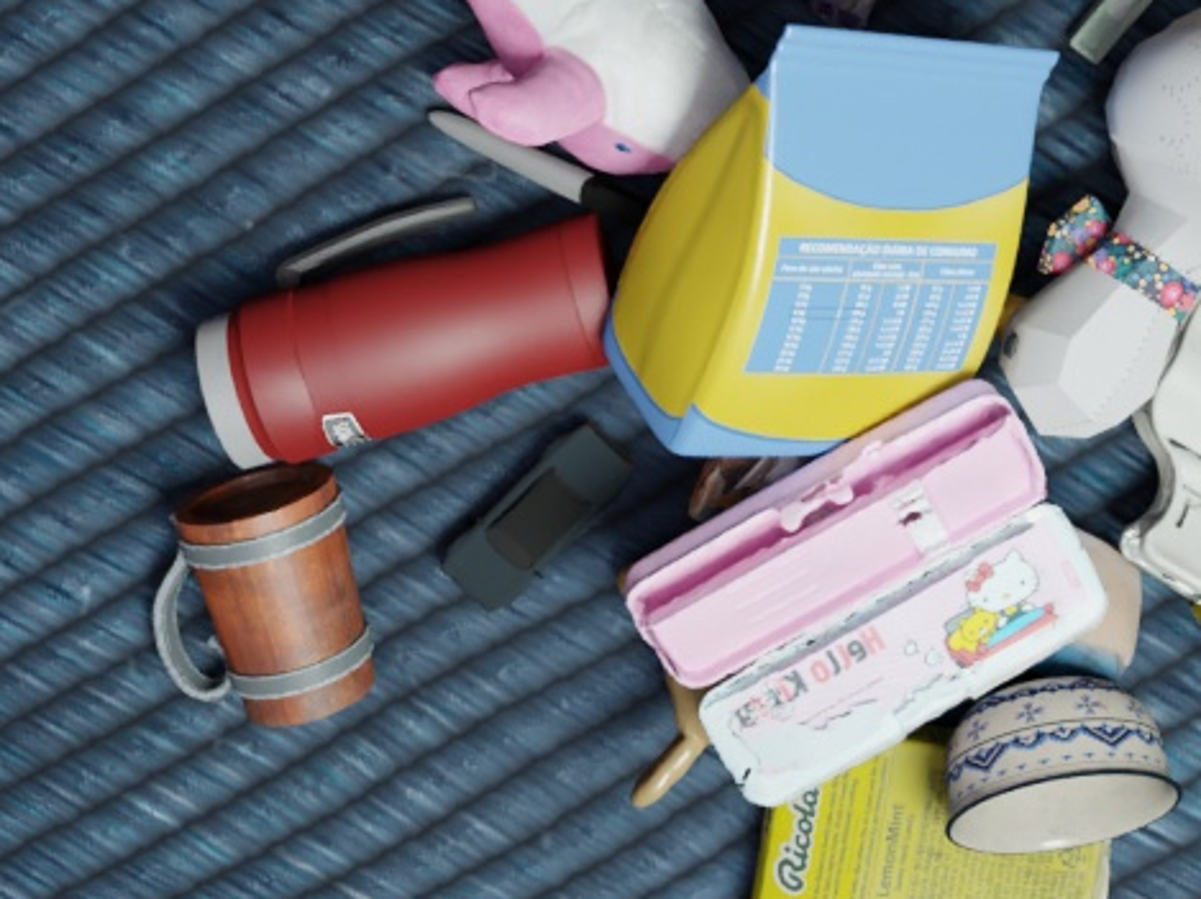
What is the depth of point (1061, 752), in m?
1.117
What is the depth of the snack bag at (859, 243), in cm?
107.7
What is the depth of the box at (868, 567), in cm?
111.3
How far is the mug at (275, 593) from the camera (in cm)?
117.9
